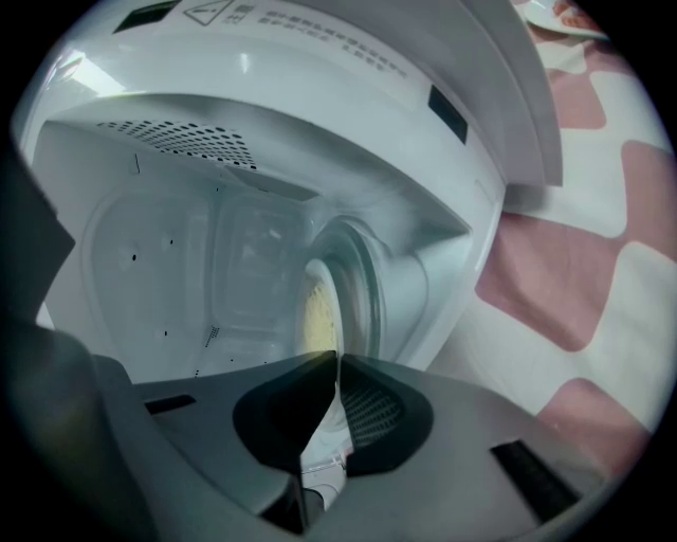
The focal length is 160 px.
pixel x=413, y=175 camera range (cm):
3.7
front-most of pixel x=346, y=121, pixel x=488, y=294:
pixel x=346, y=121
measured distance pixel x=435, y=143 to pixel x=416, y=130 (cm):
0.8
camera range to pixel x=435, y=143 (cm):
3.6
depth at pixel x=416, y=130 (cm):
3.3
pixel x=469, y=375 depth from viewpoint (cm):
7.1
